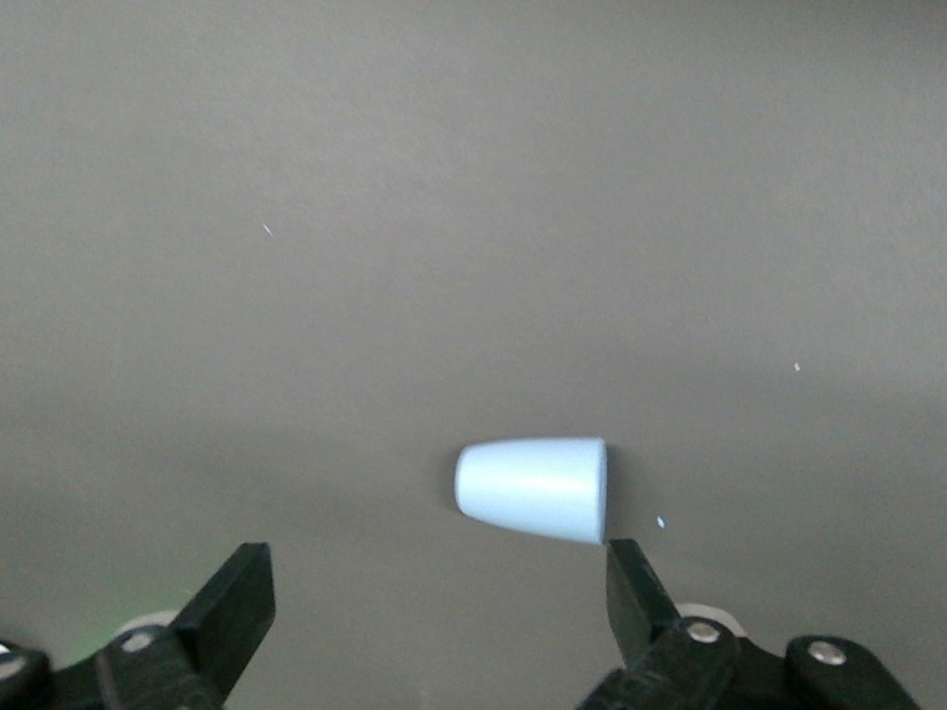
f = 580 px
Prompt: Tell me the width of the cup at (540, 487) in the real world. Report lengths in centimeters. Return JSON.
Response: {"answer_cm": 6.8}

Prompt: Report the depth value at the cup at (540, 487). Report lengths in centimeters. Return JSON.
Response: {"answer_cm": 41.2}

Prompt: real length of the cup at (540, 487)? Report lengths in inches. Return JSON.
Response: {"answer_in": 4.4}

